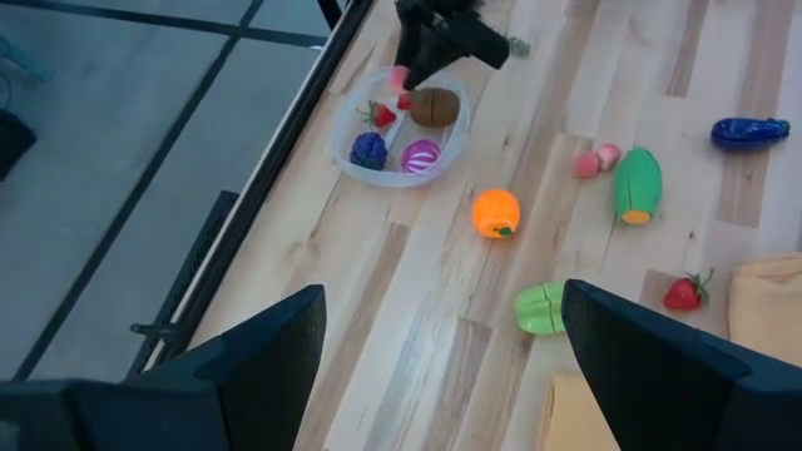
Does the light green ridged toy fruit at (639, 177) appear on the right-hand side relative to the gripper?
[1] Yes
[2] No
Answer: [1] Yes
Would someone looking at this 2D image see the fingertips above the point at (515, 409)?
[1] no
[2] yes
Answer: [2] yes
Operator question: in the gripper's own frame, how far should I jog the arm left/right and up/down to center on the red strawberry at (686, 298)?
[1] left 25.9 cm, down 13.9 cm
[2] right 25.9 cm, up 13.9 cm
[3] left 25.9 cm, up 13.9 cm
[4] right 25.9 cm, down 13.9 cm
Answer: [4] right 25.9 cm, down 13.9 cm
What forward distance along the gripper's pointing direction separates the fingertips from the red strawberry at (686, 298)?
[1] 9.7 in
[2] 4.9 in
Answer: [1] 9.7 in
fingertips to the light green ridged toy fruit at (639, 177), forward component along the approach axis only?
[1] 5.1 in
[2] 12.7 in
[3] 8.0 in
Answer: [2] 12.7 in
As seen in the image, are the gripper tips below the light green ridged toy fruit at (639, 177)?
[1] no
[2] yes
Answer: [2] yes
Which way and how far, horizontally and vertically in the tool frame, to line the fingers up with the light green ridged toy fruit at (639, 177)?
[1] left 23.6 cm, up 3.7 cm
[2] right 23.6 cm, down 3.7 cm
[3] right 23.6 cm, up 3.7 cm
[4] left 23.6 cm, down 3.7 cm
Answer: [2] right 23.6 cm, down 3.7 cm
